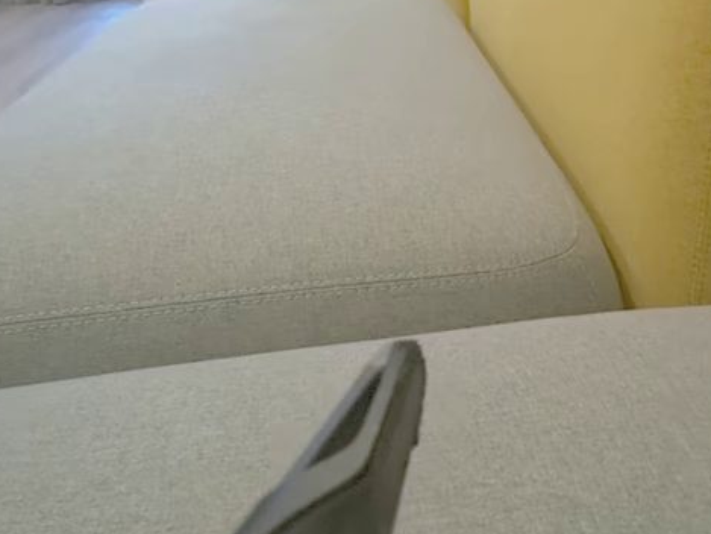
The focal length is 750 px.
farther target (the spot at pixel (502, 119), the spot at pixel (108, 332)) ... spot at pixel (502, 119)
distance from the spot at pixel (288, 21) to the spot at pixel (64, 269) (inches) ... 26.0
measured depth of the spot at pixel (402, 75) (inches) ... 33.6
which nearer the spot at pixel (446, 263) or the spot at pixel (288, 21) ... spot at pixel (446, 263)
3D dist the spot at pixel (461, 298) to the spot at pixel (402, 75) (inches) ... 16.4
